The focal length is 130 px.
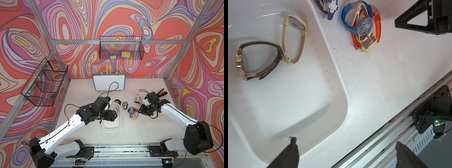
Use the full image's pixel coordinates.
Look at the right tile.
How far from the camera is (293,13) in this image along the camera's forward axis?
260 mm

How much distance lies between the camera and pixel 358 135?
0.329m

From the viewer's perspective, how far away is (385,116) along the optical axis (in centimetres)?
36.1

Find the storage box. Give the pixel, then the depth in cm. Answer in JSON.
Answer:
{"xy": [288, 104], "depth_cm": 26.3}

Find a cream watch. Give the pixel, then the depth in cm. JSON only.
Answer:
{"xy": [294, 37], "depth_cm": 26.8}

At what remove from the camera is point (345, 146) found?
1.033 feet

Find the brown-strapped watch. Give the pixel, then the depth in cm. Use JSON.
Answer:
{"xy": [257, 59], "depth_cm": 24.2}

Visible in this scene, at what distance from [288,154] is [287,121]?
7.28 inches

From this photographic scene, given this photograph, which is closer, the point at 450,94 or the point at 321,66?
the point at 321,66

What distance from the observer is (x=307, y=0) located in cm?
21.8

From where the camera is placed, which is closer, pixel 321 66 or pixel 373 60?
pixel 321 66

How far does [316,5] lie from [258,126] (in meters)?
0.249

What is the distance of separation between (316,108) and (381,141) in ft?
0.646

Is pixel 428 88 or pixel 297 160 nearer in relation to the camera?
pixel 297 160

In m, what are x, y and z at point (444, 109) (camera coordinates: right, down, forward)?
(0.301, 0.067, 0.376)

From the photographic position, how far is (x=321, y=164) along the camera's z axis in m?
0.292

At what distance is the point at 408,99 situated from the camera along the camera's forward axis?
1.304 feet

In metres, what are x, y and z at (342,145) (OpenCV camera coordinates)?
(0.005, 0.129, 0.311)

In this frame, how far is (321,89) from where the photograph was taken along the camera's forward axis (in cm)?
28.9

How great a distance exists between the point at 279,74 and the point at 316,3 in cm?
16.2
